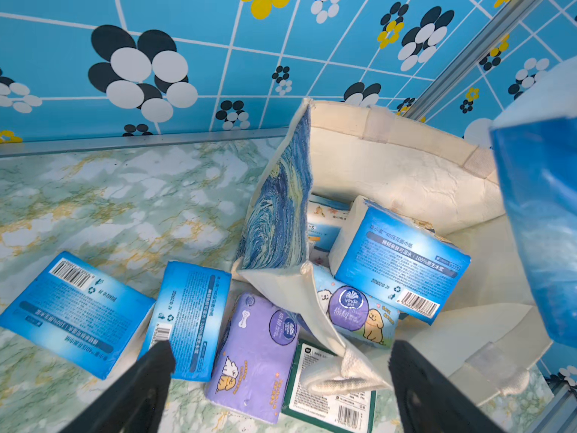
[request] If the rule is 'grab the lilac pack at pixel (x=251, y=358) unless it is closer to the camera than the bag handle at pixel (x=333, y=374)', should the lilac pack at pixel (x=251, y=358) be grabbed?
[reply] yes
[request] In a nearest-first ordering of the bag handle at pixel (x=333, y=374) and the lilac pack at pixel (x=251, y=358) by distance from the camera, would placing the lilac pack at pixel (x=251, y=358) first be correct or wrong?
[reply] wrong
